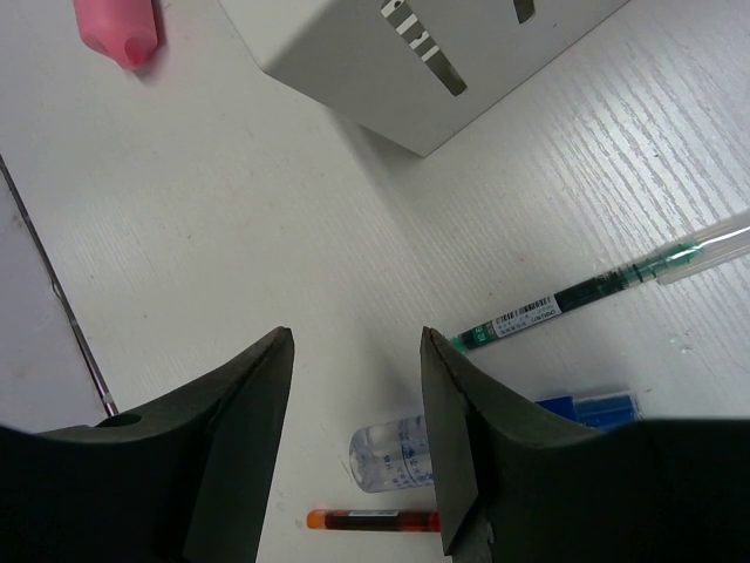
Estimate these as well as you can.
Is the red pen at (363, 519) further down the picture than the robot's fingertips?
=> Yes.
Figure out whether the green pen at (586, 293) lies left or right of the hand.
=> Right.
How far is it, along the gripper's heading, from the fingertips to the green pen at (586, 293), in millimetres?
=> 41 mm.
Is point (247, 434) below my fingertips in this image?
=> Yes.
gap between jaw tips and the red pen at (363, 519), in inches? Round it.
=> 6 in.
